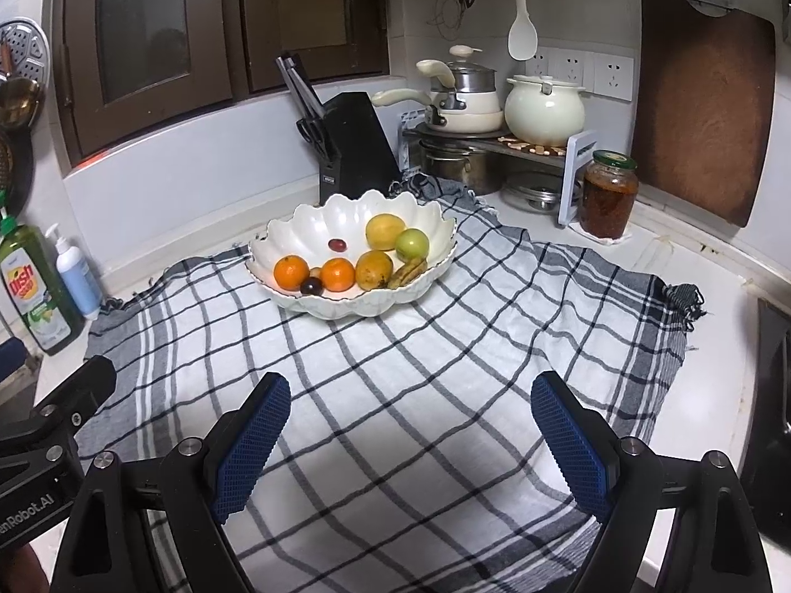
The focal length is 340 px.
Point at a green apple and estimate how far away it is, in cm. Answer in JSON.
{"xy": [412, 245], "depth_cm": 46.1}
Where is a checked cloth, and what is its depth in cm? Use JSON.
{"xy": [412, 493], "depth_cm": 23.7}
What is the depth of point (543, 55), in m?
0.590
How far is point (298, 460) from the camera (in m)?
0.262
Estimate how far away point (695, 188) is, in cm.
45.2
